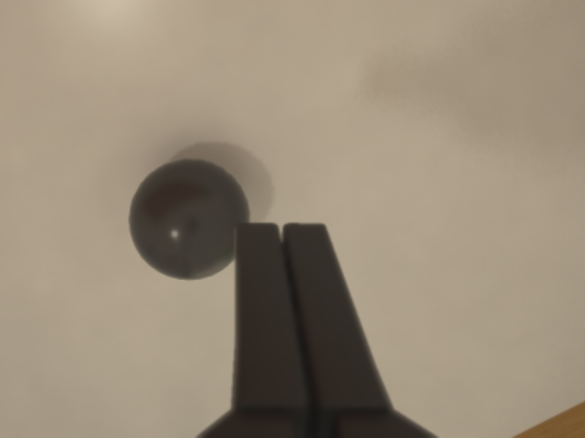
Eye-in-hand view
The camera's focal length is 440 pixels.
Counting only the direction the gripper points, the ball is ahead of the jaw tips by 4.0in.
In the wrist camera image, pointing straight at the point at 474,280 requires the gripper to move down.
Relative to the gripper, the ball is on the left.
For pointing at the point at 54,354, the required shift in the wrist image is down.
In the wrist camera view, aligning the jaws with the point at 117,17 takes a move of 2.8in left and 1.4in up.
